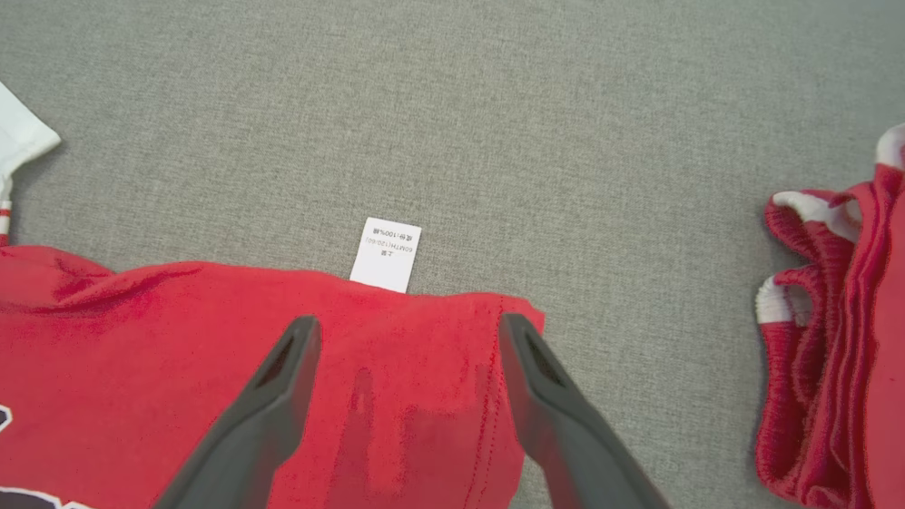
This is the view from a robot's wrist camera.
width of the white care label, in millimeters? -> 26
